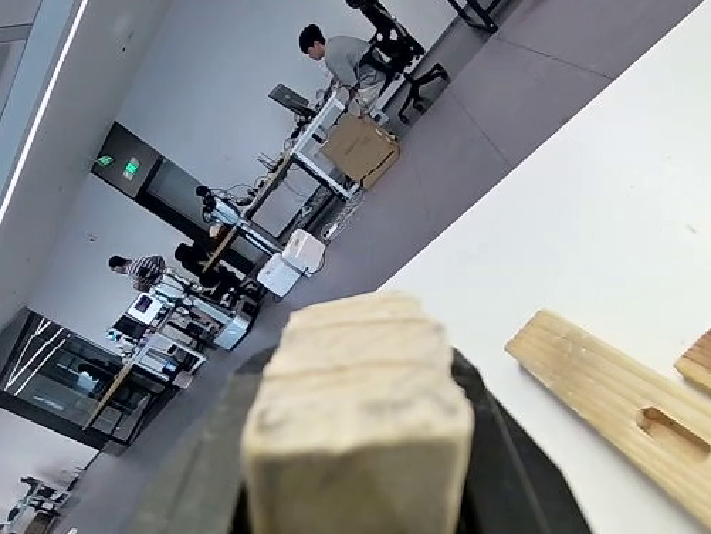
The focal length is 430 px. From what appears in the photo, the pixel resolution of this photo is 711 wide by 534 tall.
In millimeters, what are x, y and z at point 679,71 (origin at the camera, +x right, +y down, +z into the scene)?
(245, -147, 328)

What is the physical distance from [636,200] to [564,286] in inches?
2.87

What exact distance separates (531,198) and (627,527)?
0.913 ft

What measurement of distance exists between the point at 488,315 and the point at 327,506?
1.003 ft

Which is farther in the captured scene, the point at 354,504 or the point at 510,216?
the point at 510,216

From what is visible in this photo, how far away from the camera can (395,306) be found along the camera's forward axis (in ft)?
0.289

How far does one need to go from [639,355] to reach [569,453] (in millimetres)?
63

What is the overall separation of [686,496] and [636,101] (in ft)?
1.005

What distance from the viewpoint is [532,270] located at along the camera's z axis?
0.330 meters

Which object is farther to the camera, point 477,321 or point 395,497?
point 477,321

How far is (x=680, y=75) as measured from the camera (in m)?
0.324

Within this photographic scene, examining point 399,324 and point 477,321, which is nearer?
point 399,324

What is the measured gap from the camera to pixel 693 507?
0.155 metres

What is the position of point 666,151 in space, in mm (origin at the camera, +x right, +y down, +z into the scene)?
(212, -78, 293)

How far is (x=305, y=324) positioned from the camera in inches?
3.34

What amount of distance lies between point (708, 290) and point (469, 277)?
19.9 cm

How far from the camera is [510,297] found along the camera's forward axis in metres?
0.332

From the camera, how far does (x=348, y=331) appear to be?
8.0cm

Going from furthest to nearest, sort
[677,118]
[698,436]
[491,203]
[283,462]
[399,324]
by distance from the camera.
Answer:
[491,203] > [677,118] > [698,436] > [399,324] > [283,462]

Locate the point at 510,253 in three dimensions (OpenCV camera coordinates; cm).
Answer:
(13.3, -1.1, 36.6)

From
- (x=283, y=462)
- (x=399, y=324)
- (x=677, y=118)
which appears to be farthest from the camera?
(x=677, y=118)

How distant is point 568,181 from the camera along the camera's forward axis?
14.15 inches

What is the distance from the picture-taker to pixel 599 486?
193 millimetres
